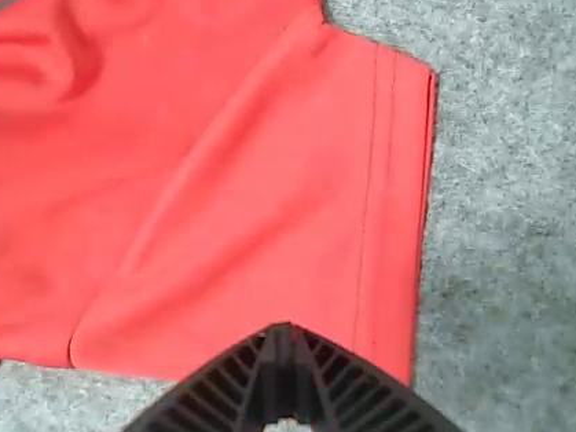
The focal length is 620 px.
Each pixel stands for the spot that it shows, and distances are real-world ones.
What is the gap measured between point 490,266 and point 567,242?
0.079 ft

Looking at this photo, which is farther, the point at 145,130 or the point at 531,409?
the point at 145,130

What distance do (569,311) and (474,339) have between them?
0.096 ft

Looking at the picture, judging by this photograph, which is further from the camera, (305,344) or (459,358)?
(459,358)

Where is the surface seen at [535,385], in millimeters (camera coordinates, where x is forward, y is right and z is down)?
(179, 73, 50)

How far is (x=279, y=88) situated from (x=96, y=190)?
0.220ft

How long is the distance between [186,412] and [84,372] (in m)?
0.117

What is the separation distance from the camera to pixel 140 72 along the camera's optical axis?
20.7cm

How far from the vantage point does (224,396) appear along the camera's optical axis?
105 millimetres

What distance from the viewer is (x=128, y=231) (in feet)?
0.664

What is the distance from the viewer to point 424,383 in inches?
7.23

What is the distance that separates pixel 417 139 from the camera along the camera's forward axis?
0.624 ft

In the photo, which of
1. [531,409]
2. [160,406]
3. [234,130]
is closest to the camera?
[160,406]

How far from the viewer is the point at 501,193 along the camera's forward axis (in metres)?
0.188

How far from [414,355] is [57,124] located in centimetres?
13.5

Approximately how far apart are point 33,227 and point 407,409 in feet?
0.485

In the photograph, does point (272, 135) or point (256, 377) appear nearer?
point (256, 377)

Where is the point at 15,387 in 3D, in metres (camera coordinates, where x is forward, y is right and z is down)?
(0.206, -0.088, 0.055)

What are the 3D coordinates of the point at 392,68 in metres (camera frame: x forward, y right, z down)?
(0.192, 0.032, -0.046)

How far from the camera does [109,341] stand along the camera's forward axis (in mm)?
193

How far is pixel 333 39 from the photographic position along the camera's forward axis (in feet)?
0.646

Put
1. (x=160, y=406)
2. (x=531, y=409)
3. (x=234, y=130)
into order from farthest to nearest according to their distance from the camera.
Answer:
(x=234, y=130)
(x=531, y=409)
(x=160, y=406)

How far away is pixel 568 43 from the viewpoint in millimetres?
190
